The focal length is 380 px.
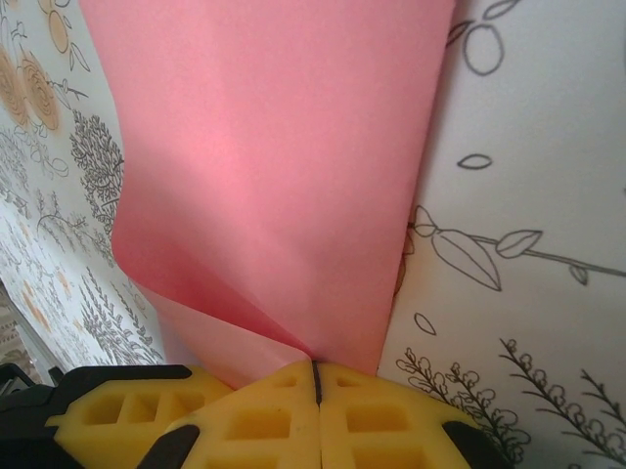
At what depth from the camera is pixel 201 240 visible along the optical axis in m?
0.097

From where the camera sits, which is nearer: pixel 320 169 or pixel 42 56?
pixel 320 169

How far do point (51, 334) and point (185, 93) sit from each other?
41.9 centimetres

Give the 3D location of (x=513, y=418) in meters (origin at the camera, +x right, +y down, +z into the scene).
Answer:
(0.032, 0.030, 0.062)

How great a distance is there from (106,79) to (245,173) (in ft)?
0.200

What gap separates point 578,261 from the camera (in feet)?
0.154

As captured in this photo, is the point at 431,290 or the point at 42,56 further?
the point at 42,56

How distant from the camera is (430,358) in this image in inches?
2.70

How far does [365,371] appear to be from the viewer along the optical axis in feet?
0.265

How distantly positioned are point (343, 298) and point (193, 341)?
0.223 ft

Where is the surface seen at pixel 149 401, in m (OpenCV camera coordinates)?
(-0.051, 0.051, 0.115)

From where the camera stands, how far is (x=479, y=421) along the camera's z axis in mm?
67

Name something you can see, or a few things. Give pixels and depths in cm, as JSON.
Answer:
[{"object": "sheet", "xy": [275, 165], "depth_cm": 7.0}]

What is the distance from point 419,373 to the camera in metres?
0.072

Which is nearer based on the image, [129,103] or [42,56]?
[129,103]

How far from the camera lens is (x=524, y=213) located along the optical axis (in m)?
0.049

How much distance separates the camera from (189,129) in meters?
0.083

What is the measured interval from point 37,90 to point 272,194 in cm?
13.3
